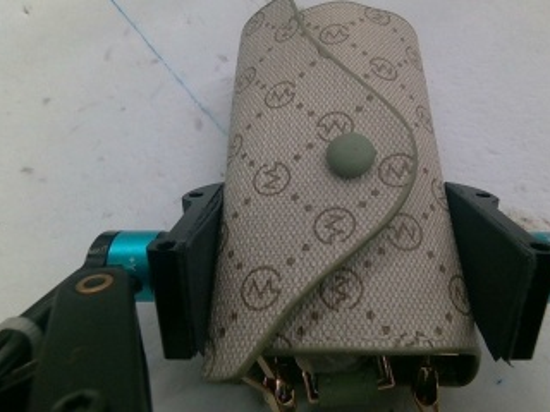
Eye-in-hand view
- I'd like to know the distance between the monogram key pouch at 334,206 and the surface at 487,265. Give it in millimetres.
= 32
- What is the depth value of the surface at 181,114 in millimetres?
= 132
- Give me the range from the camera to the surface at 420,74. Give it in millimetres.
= 100
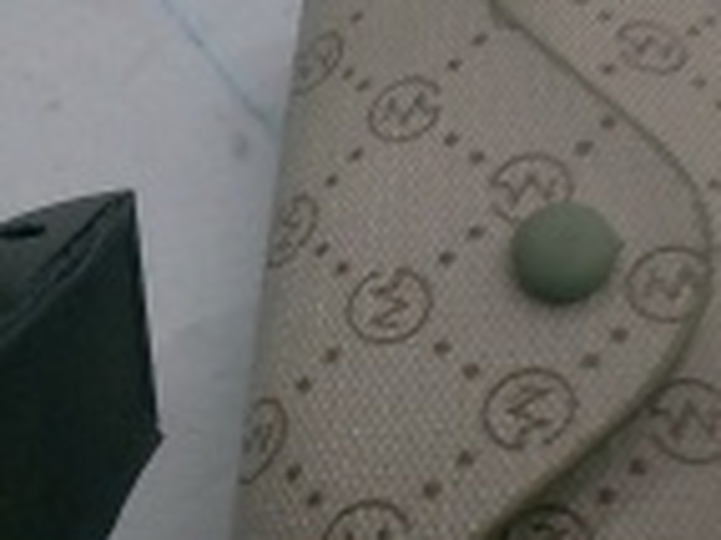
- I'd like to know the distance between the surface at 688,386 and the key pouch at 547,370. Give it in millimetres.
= 14
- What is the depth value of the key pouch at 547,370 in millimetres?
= 99
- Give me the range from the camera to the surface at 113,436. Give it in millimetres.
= 92
